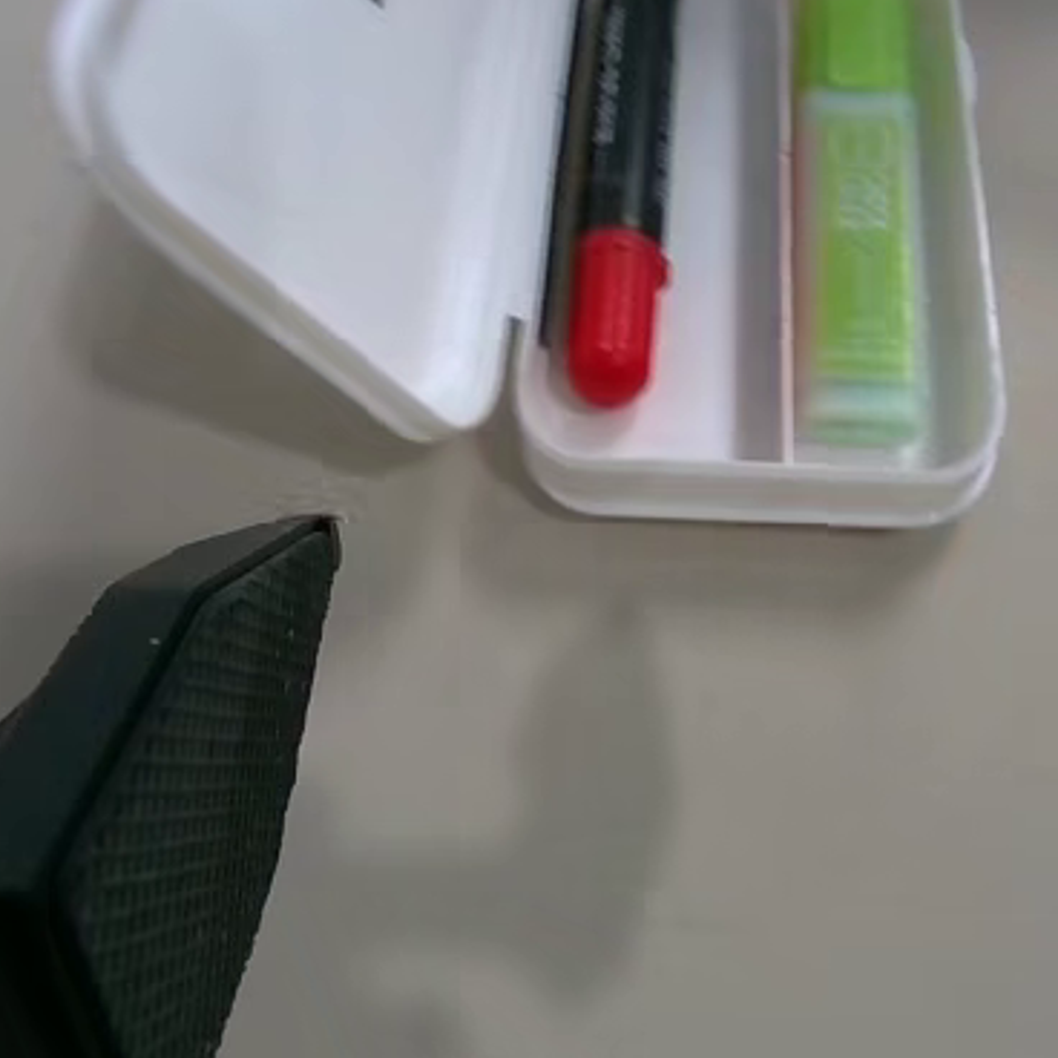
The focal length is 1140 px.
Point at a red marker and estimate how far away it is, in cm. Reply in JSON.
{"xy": [622, 263], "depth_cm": 21.7}
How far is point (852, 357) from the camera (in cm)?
20.8
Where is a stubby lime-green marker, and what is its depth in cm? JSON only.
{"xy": [863, 398], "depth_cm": 20.4}
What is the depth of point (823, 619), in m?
0.200
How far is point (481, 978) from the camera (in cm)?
17.3
